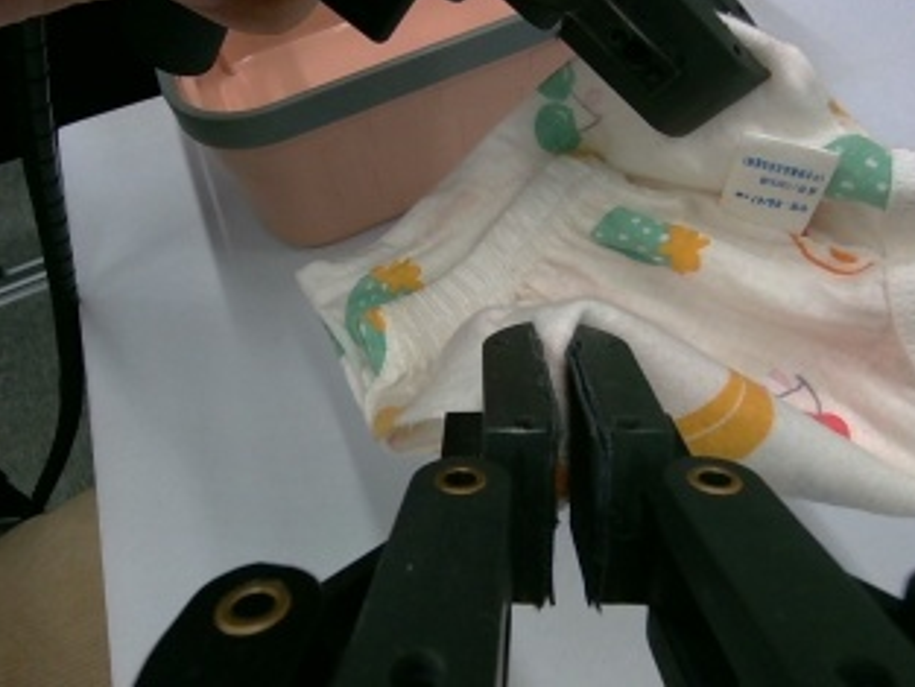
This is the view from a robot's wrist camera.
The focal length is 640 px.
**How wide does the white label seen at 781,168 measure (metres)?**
0.017 m.

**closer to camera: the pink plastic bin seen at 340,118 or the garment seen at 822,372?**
The garment.

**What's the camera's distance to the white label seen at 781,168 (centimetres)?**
12.5 cm.

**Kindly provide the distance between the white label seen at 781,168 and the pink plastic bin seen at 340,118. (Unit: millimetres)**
178 mm.

